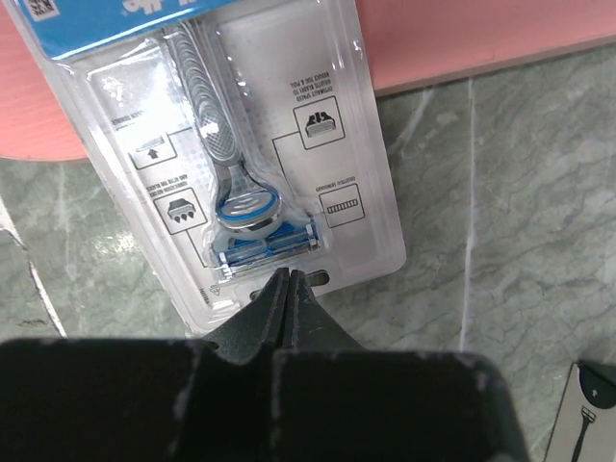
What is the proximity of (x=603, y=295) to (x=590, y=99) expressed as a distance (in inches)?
3.60

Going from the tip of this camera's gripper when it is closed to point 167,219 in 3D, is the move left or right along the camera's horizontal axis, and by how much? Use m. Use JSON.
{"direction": "left", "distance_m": 0.049}

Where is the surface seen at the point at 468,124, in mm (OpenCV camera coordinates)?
(72, -48, 167)

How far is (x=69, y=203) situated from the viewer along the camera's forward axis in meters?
0.17

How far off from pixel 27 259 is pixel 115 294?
0.138 ft

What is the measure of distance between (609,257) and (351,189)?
0.13 metres

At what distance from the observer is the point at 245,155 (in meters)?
0.14

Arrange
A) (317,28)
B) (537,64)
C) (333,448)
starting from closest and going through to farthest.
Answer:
(333,448)
(317,28)
(537,64)

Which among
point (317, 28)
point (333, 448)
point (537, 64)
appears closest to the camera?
point (333, 448)

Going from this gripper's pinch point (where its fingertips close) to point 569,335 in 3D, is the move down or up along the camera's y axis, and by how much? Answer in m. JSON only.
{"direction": "down", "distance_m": 0.031}

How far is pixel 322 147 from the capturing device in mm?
145

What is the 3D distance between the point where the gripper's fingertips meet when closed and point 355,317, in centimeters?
4.5

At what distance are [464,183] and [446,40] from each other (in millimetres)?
62

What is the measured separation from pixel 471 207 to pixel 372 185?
0.172 ft

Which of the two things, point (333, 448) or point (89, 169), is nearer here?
point (333, 448)

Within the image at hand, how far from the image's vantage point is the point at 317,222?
0.15 metres

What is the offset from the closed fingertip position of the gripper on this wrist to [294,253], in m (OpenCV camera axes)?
(0.001, -0.010, 0.004)

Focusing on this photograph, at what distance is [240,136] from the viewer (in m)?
0.14

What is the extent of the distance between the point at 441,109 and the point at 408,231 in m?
0.06

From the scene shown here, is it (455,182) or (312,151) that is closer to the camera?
(312,151)

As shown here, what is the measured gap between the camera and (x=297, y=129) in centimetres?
14.1

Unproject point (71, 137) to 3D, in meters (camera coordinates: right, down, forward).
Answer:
(-0.089, -0.036, 0.141)

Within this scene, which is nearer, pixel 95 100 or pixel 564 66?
pixel 95 100

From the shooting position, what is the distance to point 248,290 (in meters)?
0.16

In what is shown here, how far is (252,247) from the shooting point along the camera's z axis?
0.484 feet

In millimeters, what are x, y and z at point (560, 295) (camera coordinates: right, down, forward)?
(120, 29, 177)

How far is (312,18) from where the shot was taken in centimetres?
12.9
